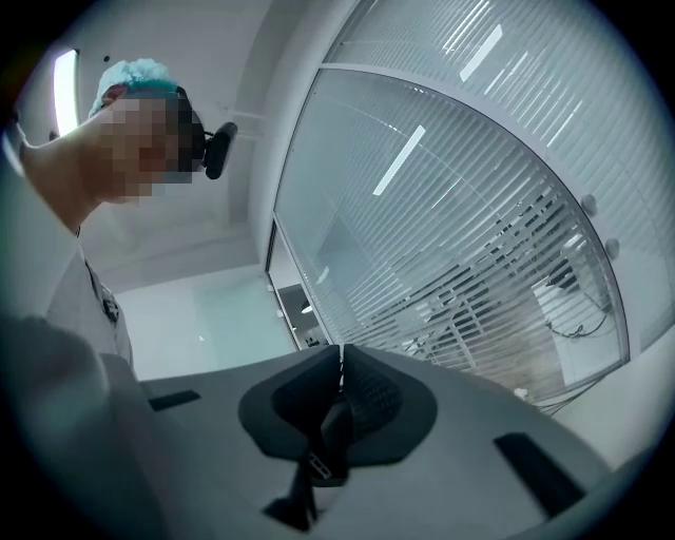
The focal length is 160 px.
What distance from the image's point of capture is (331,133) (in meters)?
0.575

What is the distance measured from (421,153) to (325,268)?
0.627 m

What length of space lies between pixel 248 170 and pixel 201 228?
1.104 meters

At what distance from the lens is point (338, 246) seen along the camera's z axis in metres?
0.695

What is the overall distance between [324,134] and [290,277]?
163.3 centimetres

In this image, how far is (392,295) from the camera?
0.523 meters

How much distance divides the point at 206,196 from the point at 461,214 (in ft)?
8.070

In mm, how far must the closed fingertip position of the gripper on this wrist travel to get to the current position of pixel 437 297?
412

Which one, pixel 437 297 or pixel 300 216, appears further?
pixel 300 216

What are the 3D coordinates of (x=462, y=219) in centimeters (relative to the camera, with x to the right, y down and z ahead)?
(29.6, -11.3, 31.9)

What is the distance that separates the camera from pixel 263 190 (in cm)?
131.5

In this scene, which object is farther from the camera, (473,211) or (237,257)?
(237,257)

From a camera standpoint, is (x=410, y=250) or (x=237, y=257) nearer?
(x=410, y=250)

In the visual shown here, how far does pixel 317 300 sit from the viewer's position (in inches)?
36.69

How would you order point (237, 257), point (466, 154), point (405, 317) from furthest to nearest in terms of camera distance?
point (237, 257)
point (405, 317)
point (466, 154)

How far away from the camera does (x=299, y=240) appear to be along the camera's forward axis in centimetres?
97.6

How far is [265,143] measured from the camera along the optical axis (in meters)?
1.143

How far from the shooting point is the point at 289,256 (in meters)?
1.088

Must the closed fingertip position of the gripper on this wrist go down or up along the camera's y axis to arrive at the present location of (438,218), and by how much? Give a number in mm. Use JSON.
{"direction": "up", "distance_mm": 177}

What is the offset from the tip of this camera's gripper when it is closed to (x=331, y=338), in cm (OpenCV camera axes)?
(-3.6, 36.3, 77.7)

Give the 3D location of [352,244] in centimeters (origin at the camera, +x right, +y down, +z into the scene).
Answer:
(5.4, -9.0, 62.3)

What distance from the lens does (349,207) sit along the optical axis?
1.949 feet

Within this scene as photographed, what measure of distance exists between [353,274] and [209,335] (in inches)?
66.15

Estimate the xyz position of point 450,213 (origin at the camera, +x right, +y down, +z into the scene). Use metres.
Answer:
(0.277, -0.132, 0.338)

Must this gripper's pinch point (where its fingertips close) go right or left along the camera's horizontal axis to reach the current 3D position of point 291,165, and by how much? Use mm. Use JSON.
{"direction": "left", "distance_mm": 290}

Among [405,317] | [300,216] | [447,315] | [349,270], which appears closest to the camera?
[447,315]

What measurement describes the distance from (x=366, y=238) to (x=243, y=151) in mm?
1905
